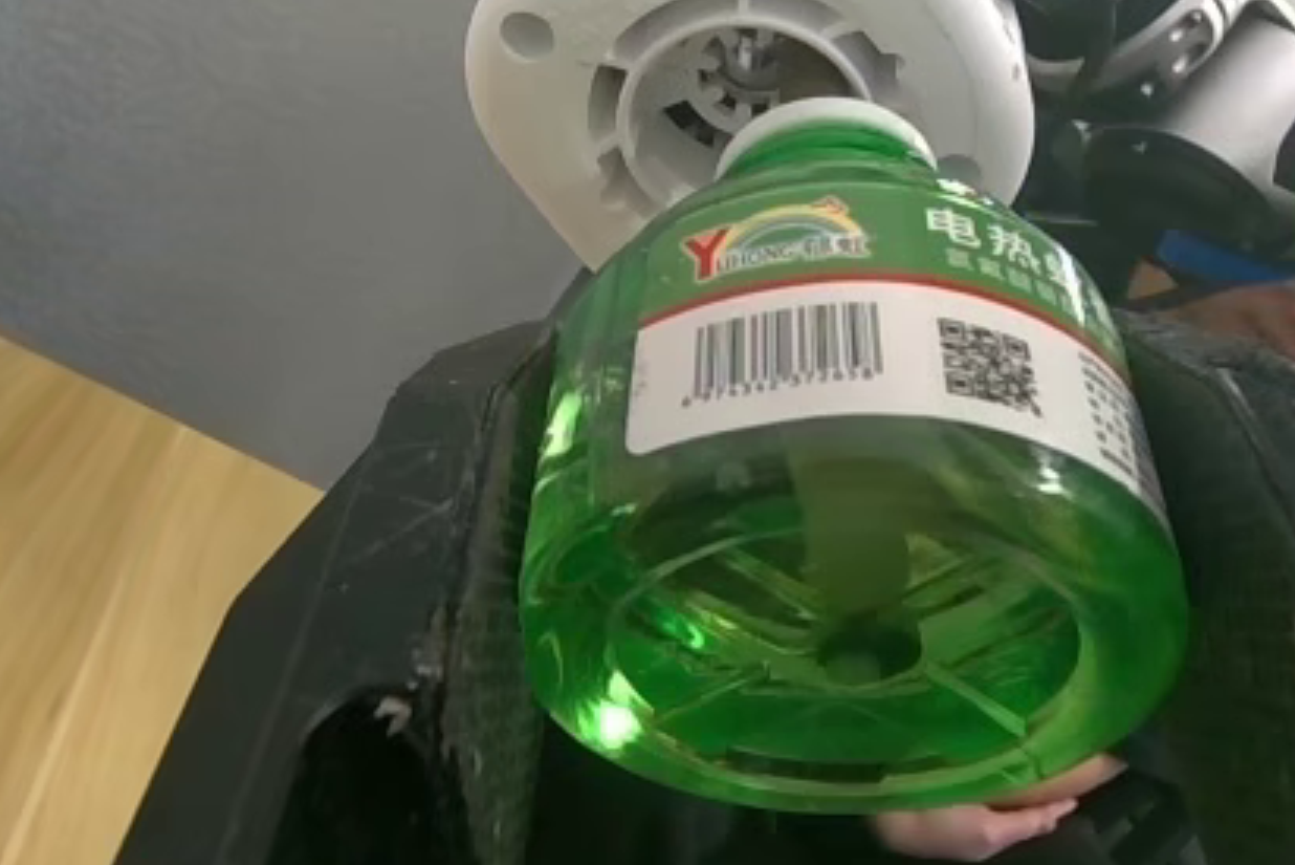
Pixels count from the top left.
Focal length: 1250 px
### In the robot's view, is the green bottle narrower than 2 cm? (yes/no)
No

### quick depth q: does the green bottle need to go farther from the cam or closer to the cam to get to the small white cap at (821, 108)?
farther

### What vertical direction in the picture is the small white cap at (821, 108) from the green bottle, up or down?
up

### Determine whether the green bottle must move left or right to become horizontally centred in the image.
left

